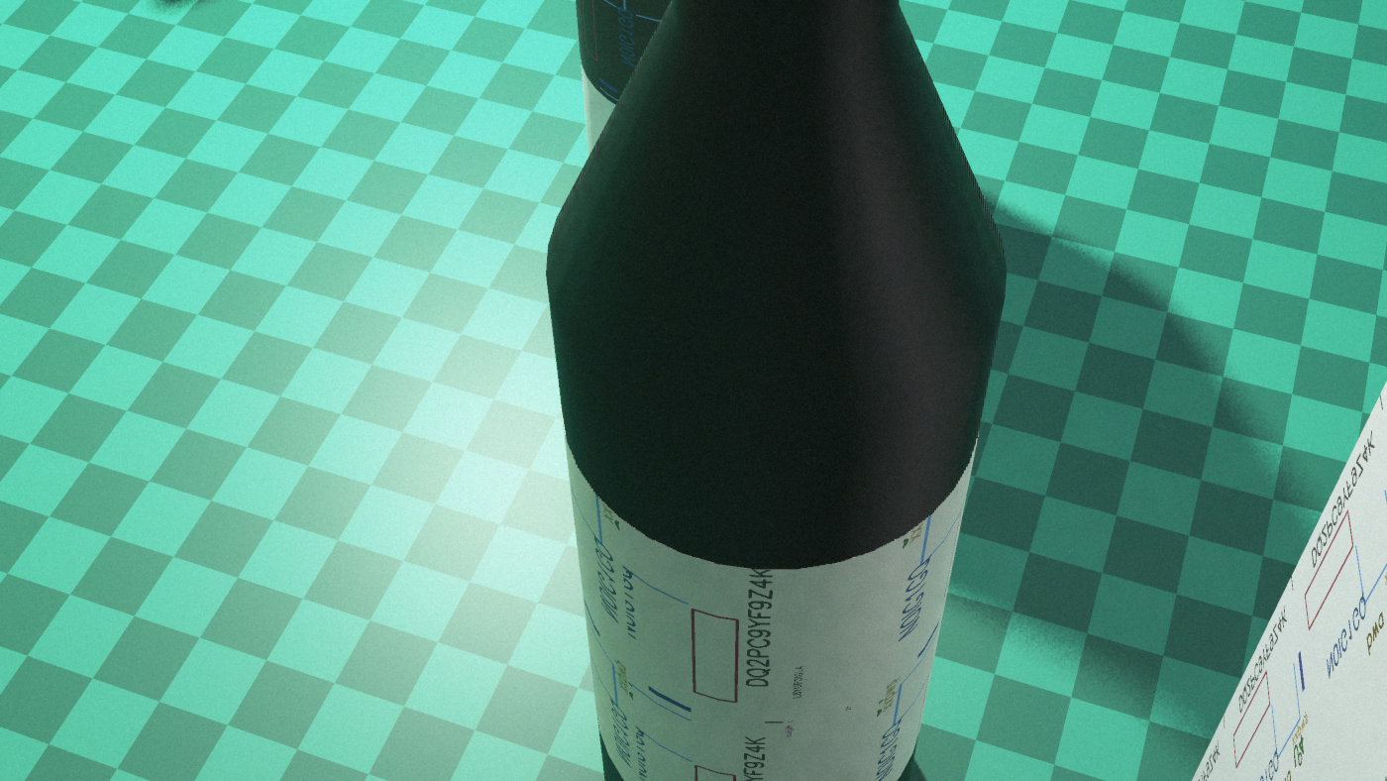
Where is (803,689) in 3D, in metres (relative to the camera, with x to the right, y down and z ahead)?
(0.021, 0.056, 0.313)

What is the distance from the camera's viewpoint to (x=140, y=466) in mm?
483

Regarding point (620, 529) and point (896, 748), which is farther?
point (896, 748)

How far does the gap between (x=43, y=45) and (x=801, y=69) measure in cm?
46.0

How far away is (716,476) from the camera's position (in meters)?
0.262

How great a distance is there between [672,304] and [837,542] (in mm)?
55

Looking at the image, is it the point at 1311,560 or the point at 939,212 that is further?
the point at 1311,560

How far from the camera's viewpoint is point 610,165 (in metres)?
0.252

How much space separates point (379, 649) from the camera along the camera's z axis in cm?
44.4

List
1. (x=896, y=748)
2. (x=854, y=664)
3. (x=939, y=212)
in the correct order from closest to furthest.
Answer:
(x=939, y=212), (x=854, y=664), (x=896, y=748)

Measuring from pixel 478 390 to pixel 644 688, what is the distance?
0.616ft

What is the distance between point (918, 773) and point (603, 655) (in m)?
0.117

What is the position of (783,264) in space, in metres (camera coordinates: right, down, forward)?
(0.013, -0.018, 0.240)

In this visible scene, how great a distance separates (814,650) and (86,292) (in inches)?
12.55

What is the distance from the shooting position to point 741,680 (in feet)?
1.018

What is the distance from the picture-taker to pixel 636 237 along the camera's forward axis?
9.76 inches

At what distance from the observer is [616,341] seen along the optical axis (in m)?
0.256

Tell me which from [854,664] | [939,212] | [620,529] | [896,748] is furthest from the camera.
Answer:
[896,748]

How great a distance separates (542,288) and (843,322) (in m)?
0.290

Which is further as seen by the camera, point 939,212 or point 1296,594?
point 1296,594

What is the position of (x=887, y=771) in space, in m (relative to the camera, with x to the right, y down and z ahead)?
(0.042, 0.083, 0.363)

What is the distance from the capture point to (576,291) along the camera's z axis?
0.862ft

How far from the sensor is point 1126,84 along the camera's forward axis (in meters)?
0.583
